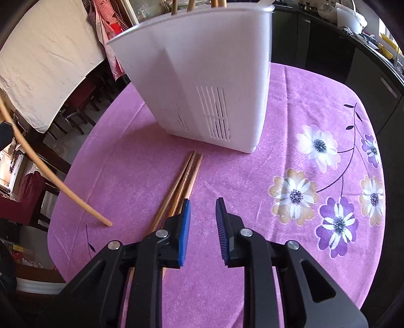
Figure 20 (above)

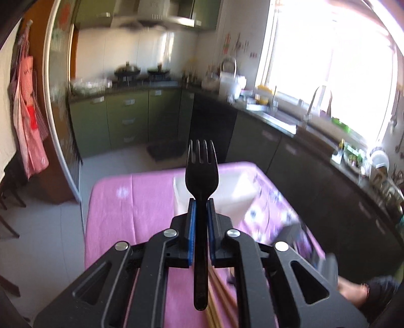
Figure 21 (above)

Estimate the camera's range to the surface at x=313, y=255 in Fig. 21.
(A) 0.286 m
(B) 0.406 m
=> A
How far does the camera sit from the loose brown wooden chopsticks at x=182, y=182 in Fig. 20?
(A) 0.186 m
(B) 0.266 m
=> A
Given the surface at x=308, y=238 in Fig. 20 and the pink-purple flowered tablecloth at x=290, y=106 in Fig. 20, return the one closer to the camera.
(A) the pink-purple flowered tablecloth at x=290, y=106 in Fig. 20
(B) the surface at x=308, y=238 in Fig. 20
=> B
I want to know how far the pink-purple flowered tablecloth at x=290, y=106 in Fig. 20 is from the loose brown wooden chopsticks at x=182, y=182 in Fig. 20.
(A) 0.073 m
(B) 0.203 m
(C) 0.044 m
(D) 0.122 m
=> B
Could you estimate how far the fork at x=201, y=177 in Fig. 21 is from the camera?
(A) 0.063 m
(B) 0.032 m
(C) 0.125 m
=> C
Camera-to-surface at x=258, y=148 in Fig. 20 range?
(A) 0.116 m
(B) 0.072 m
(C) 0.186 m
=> C
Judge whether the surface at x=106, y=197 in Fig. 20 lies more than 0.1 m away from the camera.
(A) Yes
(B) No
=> A
